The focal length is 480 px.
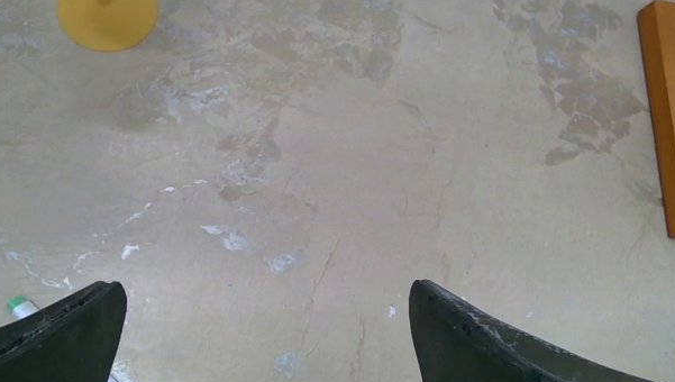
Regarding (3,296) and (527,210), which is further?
(527,210)

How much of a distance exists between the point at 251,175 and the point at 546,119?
0.254 metres

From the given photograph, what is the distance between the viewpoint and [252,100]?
368 mm

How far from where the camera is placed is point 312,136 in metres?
0.372

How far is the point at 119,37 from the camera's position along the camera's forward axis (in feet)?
1.162

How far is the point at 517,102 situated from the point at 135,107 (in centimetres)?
30.9

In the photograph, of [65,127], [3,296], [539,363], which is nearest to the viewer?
[539,363]

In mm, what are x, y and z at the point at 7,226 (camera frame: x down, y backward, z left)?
(24, -304, 224)

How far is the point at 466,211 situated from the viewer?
386mm

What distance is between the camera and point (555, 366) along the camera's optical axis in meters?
0.084

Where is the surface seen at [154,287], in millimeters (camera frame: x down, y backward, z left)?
(66, -317, 125)

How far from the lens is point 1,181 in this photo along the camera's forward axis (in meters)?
0.310

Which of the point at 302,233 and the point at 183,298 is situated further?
the point at 302,233

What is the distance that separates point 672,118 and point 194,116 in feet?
1.284

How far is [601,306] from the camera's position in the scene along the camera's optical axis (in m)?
0.392

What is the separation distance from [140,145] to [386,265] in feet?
0.657

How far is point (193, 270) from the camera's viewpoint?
326 millimetres

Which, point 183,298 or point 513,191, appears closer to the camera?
point 183,298

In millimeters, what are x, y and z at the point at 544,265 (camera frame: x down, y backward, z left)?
(59, -390, -160)

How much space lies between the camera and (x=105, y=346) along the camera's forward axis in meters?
0.125

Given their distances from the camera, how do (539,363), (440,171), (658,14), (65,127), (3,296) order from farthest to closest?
(658,14), (440,171), (65,127), (3,296), (539,363)

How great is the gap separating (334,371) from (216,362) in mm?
82

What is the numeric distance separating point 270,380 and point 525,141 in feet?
0.912
